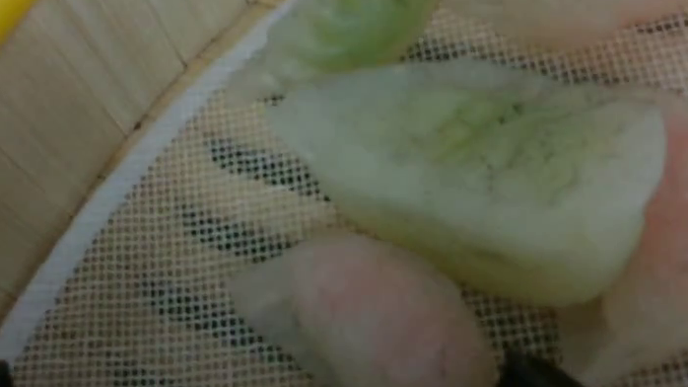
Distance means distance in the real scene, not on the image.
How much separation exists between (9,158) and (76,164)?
0.048 feet

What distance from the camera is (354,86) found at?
0.146m

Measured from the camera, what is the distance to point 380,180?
0.451 ft

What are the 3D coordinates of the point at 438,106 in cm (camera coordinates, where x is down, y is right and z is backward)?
(-1.4, 1.4, -14.1)

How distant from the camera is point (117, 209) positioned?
14.7cm

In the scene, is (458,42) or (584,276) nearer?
(584,276)

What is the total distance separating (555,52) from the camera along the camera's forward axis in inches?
5.84

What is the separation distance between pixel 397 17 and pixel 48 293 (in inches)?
2.89

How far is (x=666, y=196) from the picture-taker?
0.127m

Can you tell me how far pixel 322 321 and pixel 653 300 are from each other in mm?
45

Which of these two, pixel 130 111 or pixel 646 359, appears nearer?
pixel 646 359

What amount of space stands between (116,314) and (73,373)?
1.1 cm

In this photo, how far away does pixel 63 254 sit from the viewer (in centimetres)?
14.4

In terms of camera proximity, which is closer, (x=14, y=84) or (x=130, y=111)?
(x=14, y=84)

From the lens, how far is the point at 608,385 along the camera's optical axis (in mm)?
125

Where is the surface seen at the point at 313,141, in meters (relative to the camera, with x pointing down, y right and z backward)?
(-0.008, -0.005, -0.145)

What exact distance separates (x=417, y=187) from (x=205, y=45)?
4.7 centimetres

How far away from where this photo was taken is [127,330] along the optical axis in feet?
0.454

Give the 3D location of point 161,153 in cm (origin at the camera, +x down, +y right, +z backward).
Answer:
(-0.7, -3.1, -15.1)

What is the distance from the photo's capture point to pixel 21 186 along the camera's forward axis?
0.134 metres

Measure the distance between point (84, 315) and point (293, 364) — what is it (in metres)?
0.035
